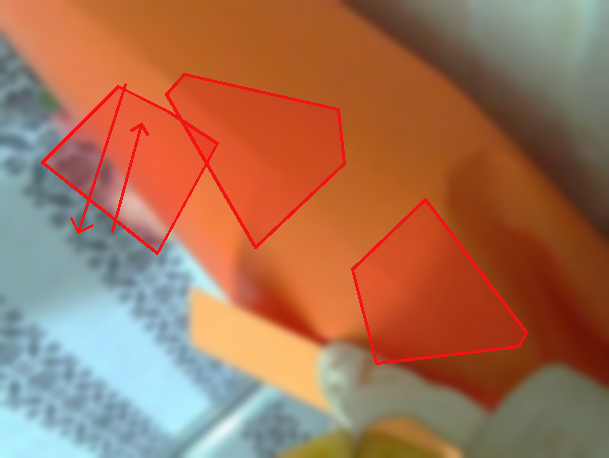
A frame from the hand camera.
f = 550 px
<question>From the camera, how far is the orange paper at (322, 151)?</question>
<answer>10.9 cm.</answer>
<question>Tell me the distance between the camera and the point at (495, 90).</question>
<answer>12.2 cm.</answer>
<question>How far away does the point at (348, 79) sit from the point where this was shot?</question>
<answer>11.5 cm.</answer>
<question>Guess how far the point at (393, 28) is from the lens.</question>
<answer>13.8 cm.</answer>
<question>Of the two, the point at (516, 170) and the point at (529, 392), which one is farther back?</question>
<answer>The point at (516, 170).</answer>
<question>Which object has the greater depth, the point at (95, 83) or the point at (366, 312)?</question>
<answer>The point at (95, 83).</answer>
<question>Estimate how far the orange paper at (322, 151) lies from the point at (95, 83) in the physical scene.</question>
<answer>6.4 cm.</answer>
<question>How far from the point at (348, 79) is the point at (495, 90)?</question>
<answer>3.5 cm.</answer>
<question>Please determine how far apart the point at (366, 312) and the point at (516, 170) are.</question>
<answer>4.0 cm.</answer>
